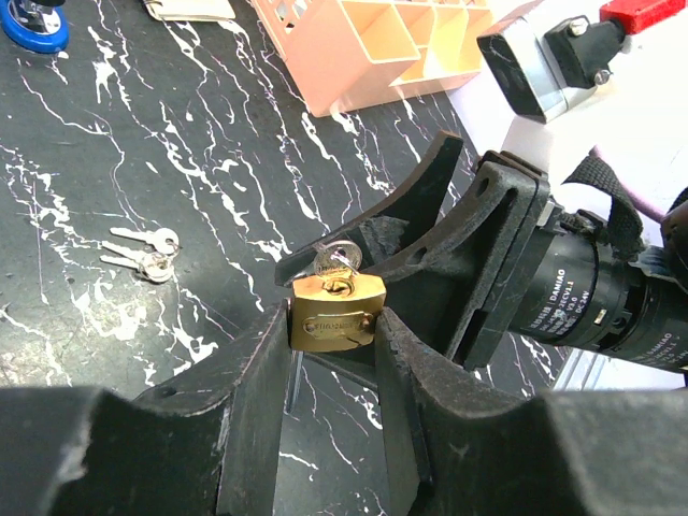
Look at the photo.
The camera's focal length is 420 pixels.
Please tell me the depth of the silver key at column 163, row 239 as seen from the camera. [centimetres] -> Its depth is about 29.4 centimetres.
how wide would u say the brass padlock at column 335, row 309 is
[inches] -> 1.1 inches or so.
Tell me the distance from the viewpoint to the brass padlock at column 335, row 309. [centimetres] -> About 13.0 centimetres.
